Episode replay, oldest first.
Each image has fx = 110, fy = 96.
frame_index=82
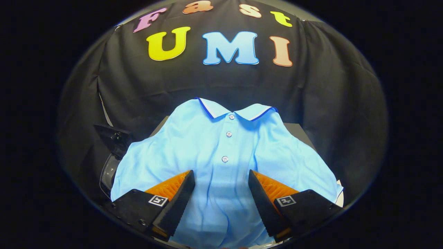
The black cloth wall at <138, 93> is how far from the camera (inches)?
24.7 in
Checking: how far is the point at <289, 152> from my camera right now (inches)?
6.6 in
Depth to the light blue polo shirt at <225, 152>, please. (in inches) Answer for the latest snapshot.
6.9 in
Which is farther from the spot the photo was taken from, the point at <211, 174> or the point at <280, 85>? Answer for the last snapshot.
The point at <280, 85>
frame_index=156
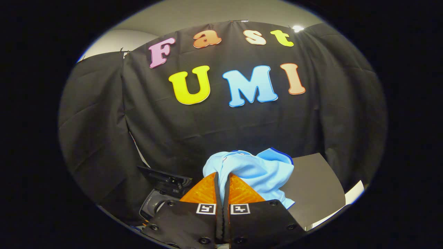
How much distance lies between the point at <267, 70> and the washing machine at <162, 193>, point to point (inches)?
46.4 in
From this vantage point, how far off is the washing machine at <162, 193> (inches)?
19.0 in
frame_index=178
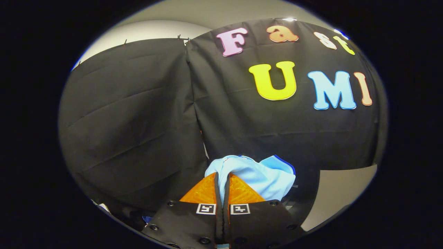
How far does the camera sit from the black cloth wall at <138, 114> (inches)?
22.9 in
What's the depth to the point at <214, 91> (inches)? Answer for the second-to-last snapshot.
31.8 in
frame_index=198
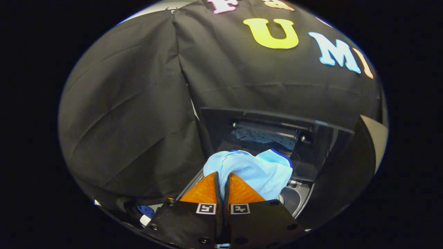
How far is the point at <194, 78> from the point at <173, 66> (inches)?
6.9 in
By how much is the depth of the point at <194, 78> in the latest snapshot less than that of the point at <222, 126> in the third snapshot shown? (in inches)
10.0 in
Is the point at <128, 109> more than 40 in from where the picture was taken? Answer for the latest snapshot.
No
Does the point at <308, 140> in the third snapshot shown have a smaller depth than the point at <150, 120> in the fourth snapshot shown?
No
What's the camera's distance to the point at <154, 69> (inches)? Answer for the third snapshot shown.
24.2 in
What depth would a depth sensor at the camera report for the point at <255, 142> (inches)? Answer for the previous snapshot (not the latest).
34.4 in
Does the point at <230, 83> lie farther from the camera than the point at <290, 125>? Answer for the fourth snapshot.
Yes
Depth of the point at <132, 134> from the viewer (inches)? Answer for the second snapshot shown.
29.2 in
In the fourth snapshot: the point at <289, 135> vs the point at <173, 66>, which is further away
The point at <173, 66>
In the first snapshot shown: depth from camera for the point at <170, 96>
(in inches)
28.7 in
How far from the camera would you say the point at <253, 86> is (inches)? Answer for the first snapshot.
28.4 in
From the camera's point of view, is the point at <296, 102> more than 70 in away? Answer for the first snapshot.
No
